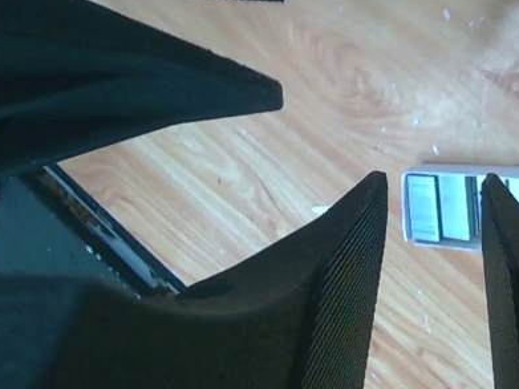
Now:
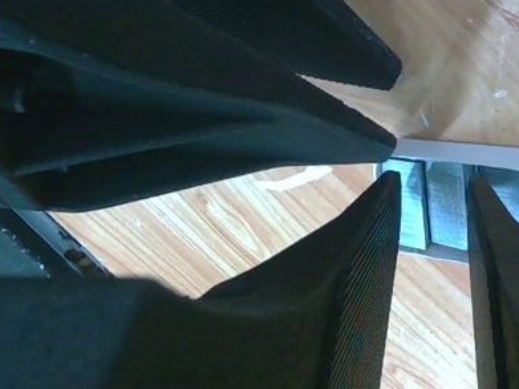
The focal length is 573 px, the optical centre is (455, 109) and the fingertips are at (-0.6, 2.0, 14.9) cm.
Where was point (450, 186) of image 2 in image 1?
[455, 192]
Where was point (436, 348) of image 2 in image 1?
[455, 332]
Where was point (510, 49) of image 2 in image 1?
[489, 96]
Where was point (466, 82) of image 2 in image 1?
[462, 121]
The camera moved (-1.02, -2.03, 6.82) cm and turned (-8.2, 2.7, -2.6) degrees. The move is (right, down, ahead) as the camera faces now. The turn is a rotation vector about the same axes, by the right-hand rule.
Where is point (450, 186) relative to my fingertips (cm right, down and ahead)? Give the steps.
Match in image 1: (455, 192)
Lens distortion: small
Corrected for the turn = (455, 192) rotated by (8.2, -2.7, 2.6) degrees = (426, 109)
Parallax in y = 109 − 186 = -77 px
Pixels from centre = 109 − 109 = 0 px
Depth = (focal length × move down − pixels from centre × move ahead) / parallax = (573 × (-2.03) − 0 × 6.82) / (-77) = (-1163.19 − 0) / (-77) = -1163.19 / (-77) = 15.1 cm
Right of the camera = (x − centre x) × depth / focal length = (450 − 455) × 15.1 / 573 = -0.1 cm
Down from the camera = (y − centre y) × depth / focal length = (186 − 109) × 15.1 / 573 = 2.0 cm
From the fingertips = (right, down, depth) − fingertips = (-0.1, 2.0, 15.1) − (-0.6, 2.0, 14.9) = (0.5, 0.0, 0.2) cm
Between the fingers? yes
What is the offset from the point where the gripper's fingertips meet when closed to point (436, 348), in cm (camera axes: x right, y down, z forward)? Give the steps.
Match in image 1: (455, 332)
Lens distortion: small
Corrected for the turn = (455, 332) rotated by (8.2, -2.7, 2.6) degrees = (421, 241)
Parallax in y = 241 − 348 = -107 px
Pixels from centre = 241 − 109 = 132 px
Depth = (focal length × move down − pixels from centre × move ahead) / parallax = (573 × (-2.03) − 132 × 6.82) / (-107) = (-1163.19 − 900.24) / (-107) = -2063.43 / (-107) = 19.3 cm
Right of the camera = (x − centre x) × depth / focal length = (436 − 455) × 19.3 / 573 = -0.6 cm
Down from the camera = (y − centre y) × depth / focal length = (348 − 109) × 19.3 / 573 = 8.1 cm
From the fingertips = (right, down, depth) − fingertips = (-0.6, 8.1, 19.3) − (-0.6, 2.0, 14.9) = (0.0, 6.1, 4.4) cm
Between the fingers? no
